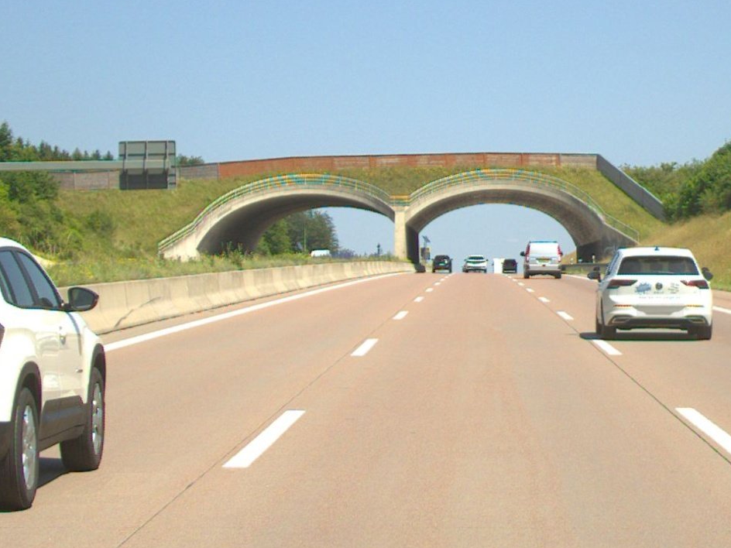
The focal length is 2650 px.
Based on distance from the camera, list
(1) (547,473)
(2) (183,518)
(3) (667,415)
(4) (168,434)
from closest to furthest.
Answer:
(2) (183,518), (1) (547,473), (4) (168,434), (3) (667,415)

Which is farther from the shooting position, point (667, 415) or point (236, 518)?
point (667, 415)

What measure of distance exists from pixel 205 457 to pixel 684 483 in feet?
12.3

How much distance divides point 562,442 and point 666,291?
19.8m

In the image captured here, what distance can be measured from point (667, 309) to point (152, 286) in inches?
519

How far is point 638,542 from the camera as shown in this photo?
13395mm

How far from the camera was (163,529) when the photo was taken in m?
14.0

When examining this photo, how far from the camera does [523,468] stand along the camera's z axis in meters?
17.7

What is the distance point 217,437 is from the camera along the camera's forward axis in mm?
20346

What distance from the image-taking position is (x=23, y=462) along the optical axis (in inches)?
559

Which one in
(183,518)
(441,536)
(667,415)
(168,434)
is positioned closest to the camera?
(441,536)

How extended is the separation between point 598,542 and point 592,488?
279 cm

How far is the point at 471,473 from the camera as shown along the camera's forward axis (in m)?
17.3

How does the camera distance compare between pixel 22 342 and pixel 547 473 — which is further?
pixel 547 473

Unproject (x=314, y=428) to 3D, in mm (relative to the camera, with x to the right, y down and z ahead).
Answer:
(-414, 1235, 21400)

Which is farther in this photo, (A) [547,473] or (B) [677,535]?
(A) [547,473]

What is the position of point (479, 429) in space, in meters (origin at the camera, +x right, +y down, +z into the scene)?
(0.92, 1.24, 21.27)

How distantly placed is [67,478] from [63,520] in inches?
38.6

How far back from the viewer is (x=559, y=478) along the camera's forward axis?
16.9m

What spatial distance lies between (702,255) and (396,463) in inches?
872

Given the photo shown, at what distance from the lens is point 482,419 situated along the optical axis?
2230 cm

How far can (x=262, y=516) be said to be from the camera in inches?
578

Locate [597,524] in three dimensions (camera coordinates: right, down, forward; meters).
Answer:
(1.24, 1.34, 14.23)
